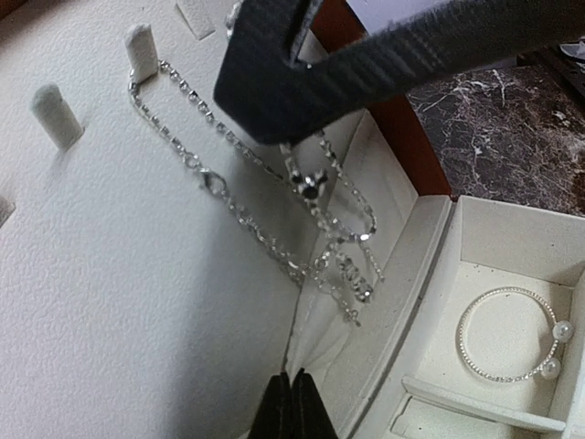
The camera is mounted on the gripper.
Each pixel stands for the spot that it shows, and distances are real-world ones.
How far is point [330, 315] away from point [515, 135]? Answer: 246 mm
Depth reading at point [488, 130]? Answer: 239 mm
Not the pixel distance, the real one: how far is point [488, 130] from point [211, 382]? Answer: 292 mm
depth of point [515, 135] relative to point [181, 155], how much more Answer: 143 mm
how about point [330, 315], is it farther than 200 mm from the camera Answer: no
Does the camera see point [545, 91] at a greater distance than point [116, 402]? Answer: yes
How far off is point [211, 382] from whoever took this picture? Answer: 80 mm
